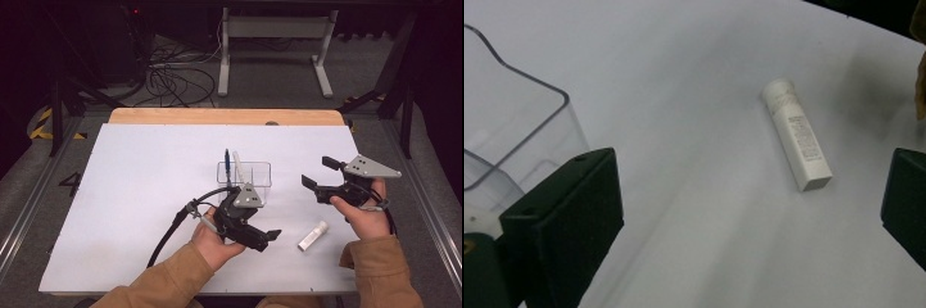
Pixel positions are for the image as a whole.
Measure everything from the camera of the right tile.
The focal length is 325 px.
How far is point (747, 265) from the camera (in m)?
0.198
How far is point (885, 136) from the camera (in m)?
0.263
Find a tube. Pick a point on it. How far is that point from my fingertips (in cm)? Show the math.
Where the fingertips would meet: at (758, 198), depth ≈ 11.2 cm
Tube: at (798, 135), depth ≈ 22.8 cm
Forward = object depth - fingertip depth = 22.8 - 11.2 = 11.6 cm
Right of the fingertips ≈ 3.9 cm
Down from the fingertips ≈ -3.7 cm
Straight-line distance = √(forward² + right² + down²) = √(11.6² + 3.9² + (-3.7)²) = 12.8 cm
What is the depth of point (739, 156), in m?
0.241
